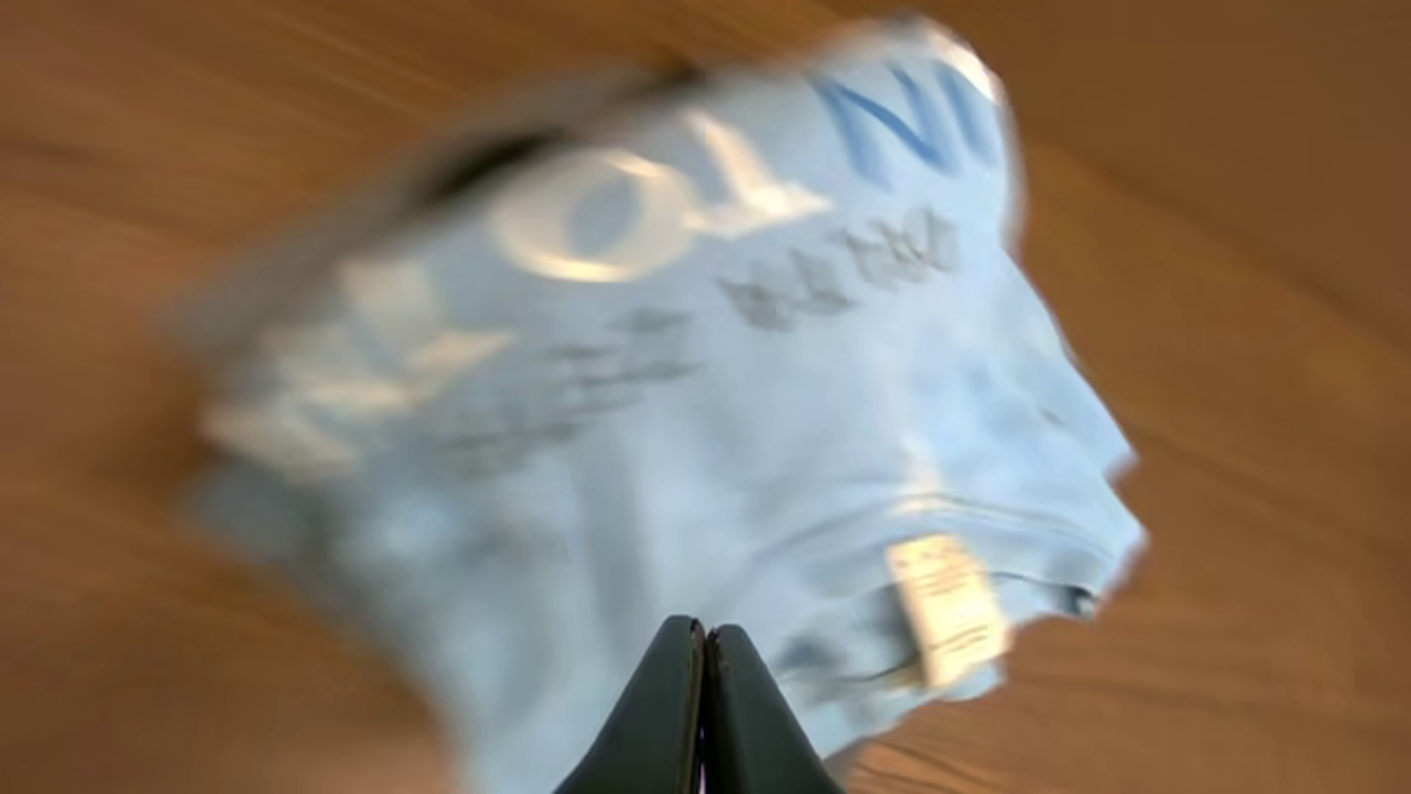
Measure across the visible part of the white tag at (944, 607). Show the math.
Real span ≈ 2.3 cm
Endpoints: (908, 619), (990, 593)
Span in pixels = sqrt((990 - 908)^2 + (619 - 593)^2) = 86 px
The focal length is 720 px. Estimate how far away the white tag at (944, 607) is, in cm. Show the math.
Depth = focal length * real span / span in pixels = 720 * 2.3 / 86 = 19.3 cm
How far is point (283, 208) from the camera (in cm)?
30.7
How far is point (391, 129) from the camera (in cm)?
32.7
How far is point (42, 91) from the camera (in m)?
0.289
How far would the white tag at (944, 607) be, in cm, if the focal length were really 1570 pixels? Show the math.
Depth = focal length * real span / span in pixels = 1570 * 2.3 / 86 = 42.0 cm
